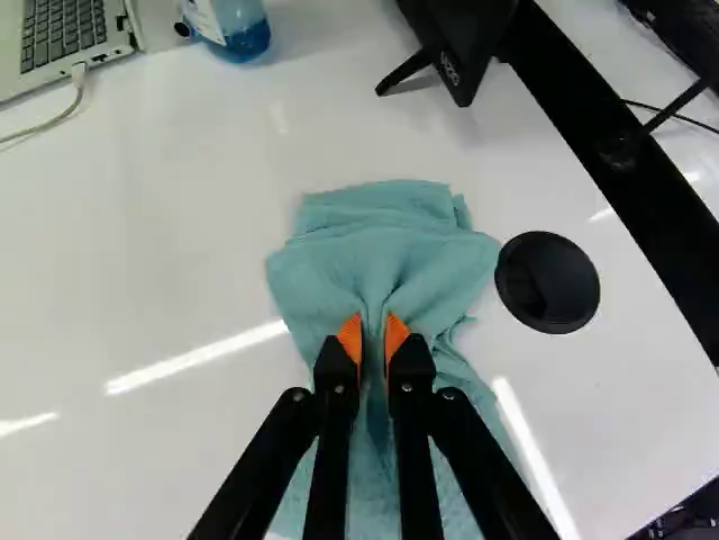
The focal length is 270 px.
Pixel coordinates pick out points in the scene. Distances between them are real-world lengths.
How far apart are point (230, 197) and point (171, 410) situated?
0.583ft

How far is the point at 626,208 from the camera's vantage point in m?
0.26

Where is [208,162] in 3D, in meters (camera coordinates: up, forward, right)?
(0.112, 0.253, -0.153)

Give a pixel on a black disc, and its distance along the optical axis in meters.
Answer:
(547, 281), 0.225 meters

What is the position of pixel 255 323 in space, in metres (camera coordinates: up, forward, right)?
(-0.034, 0.212, -0.090)

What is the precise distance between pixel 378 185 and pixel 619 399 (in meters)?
0.26

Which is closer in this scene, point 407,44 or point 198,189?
point 198,189

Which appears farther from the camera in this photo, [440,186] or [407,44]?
[407,44]

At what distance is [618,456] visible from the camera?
0.19 metres

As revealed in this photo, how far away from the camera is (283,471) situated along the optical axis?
0.11m

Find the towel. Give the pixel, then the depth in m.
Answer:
(320, 277), 0.203 m

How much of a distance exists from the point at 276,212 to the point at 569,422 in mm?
287

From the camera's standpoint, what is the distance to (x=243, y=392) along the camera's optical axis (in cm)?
19.8

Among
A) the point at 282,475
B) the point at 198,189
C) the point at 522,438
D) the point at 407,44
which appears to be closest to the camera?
the point at 282,475

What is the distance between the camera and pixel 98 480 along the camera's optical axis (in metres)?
0.18

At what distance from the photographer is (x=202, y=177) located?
0.25 meters

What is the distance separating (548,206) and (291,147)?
0.814 ft

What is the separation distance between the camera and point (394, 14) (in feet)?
1.03

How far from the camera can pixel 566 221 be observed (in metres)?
0.24
